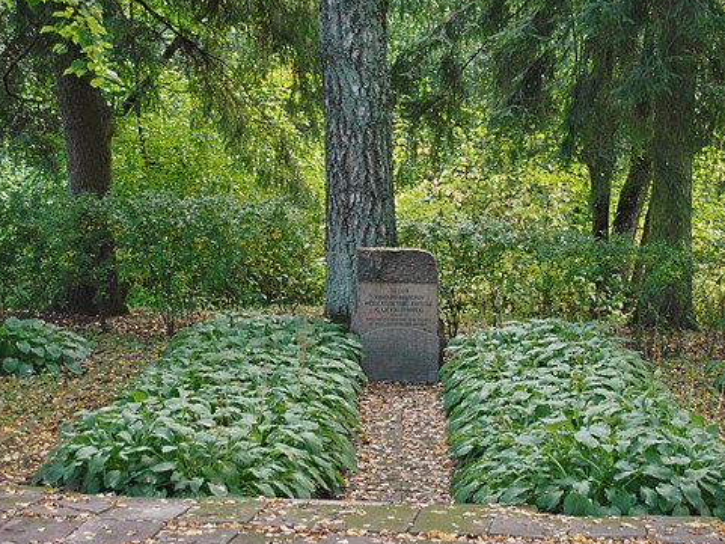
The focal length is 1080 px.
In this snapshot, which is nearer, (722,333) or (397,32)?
(722,333)

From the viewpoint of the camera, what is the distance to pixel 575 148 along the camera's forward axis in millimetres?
10478

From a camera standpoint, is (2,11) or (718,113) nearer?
(718,113)

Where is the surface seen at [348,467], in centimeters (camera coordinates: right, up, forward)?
(-8, -111, 610)

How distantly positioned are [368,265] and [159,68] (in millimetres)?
3888

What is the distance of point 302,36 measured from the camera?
11488 mm

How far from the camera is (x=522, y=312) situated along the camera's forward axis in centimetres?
1041

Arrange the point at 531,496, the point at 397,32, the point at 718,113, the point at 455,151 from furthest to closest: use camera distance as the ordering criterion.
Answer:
the point at 397,32 → the point at 455,151 → the point at 718,113 → the point at 531,496

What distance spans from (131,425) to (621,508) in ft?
8.37

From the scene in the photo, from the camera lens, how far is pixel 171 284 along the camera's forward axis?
10.2 metres

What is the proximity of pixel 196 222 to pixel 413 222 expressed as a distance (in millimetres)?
2097

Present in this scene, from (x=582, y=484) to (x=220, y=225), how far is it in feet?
18.8

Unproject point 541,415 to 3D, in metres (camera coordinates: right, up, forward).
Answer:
(1.05, -0.84, 6.29)

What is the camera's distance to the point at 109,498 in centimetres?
506

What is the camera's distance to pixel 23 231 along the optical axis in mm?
10220

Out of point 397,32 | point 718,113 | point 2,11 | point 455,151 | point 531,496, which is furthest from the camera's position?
point 397,32

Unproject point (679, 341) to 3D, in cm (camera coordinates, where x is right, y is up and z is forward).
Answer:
(296, -65, 1001)

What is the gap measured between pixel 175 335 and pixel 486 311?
3.01 meters

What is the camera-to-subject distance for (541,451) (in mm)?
5452

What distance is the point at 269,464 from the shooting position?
5.49 meters

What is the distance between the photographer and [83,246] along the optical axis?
10.5 metres

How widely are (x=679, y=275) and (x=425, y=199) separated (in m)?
6.40

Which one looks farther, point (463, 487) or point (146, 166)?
point (146, 166)
